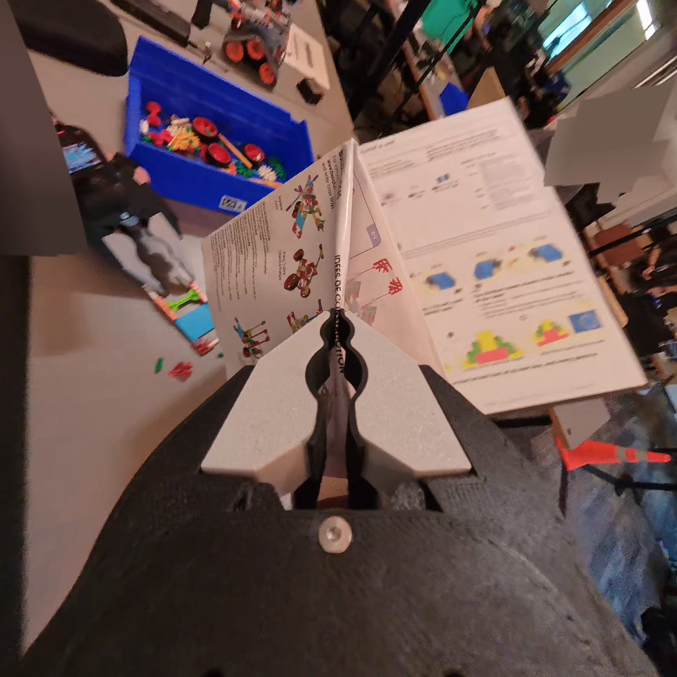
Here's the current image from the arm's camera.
> is the booklet seen at (x=293, y=256) more distant from the lens than pixel (x=495, y=147)
(Y/N)
N
> Estimate the depth separation of pixel (x=626, y=299) relative to pixel (x=18, y=309). Reply in plain English.
About 1.94 meters further away.
> Depth to pixel (x=671, y=474), please. Reply in plain English.
It's 4.10 meters away.
> How far is pixel (x=609, y=525) from me, looking through this camera? Reply in plain English.
It's roughly 2.76 meters from the lens.
> camera to pixel (x=589, y=63) distance pls
Reply in plain English.
Estimated at 4.74 meters.
